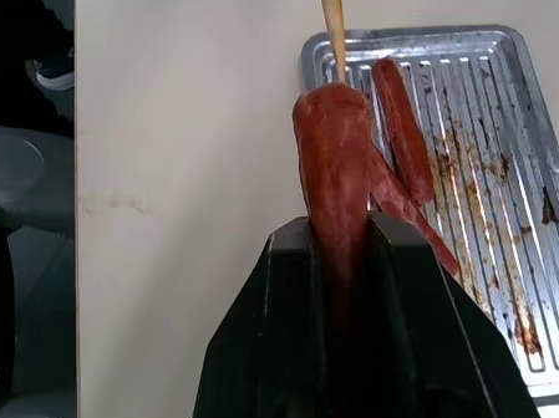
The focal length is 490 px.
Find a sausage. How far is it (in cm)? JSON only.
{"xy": [406, 141], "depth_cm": 26.9}
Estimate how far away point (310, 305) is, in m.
0.065
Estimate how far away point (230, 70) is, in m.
0.316
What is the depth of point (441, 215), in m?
0.269
